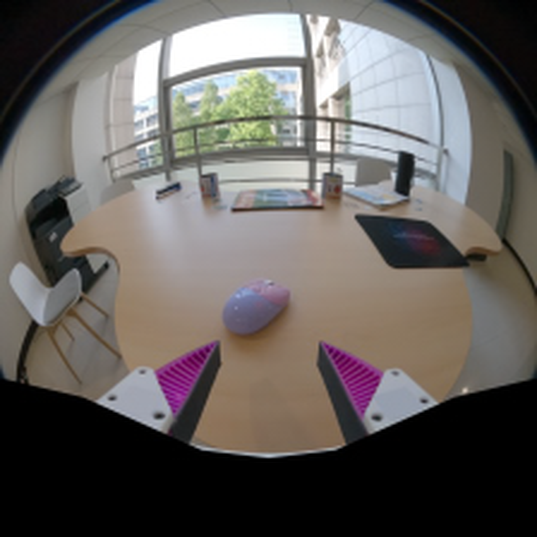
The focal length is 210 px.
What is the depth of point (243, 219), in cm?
54.5
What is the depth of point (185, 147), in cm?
183.3
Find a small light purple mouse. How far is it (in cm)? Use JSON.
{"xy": [255, 305], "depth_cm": 25.5}
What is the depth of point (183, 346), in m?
0.241
